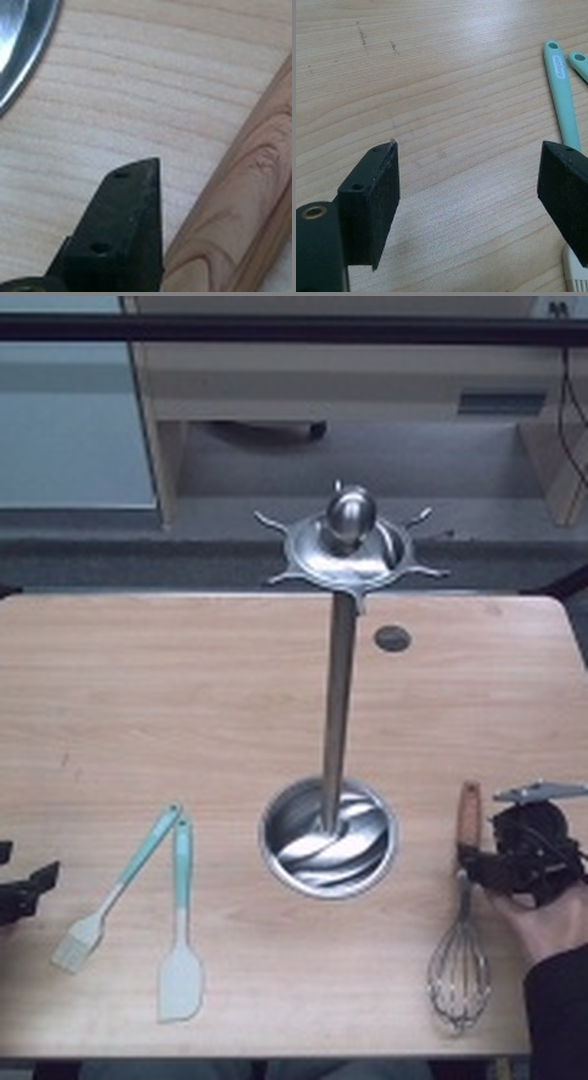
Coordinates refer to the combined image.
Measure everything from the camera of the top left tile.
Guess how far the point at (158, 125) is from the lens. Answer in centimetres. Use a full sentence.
The range from the camera to the point at (158, 125) is 15.0 cm.

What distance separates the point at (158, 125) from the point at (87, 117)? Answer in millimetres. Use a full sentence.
The real-world distance between the point at (158, 125) and the point at (87, 117) is approximately 20 mm.

